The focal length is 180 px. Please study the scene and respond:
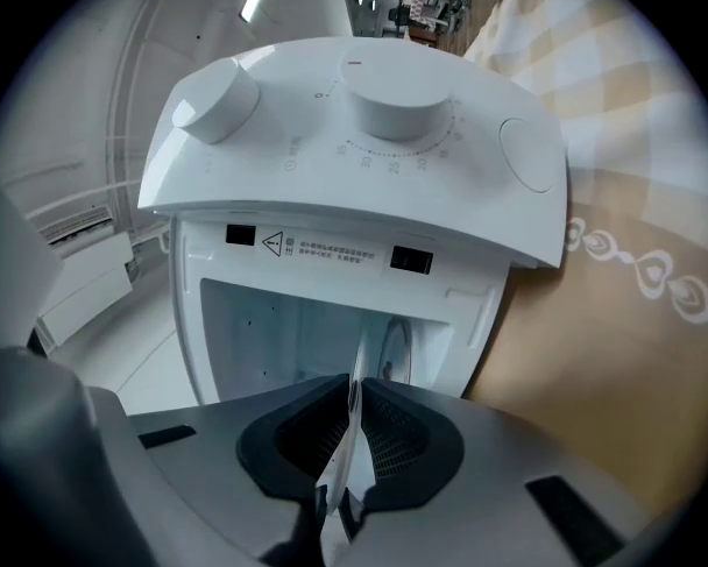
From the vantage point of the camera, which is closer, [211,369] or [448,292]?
[448,292]

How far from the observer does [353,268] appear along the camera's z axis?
90 millimetres

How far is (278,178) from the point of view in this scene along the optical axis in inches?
2.12

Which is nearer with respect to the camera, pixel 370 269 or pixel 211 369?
pixel 370 269

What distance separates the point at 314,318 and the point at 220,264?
0.989 ft

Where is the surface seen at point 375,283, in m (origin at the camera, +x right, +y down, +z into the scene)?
(0.011, 0.000, 0.091)

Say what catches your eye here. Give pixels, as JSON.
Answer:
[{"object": "bright strip light", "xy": [255, 1]}]

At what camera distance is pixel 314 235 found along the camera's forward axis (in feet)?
0.285

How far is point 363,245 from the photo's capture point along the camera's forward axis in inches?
3.41

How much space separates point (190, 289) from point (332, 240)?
0.104 m

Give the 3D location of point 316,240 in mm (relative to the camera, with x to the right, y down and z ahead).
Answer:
(-19, -22, 87)

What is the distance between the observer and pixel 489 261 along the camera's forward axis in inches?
3.34

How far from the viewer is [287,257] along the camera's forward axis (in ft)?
0.297

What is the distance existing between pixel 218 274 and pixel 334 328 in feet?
1.025

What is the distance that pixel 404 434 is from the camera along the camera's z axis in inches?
2.42

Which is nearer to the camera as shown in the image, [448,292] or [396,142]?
[396,142]

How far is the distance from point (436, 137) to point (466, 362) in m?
0.127

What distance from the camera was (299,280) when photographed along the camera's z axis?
93mm
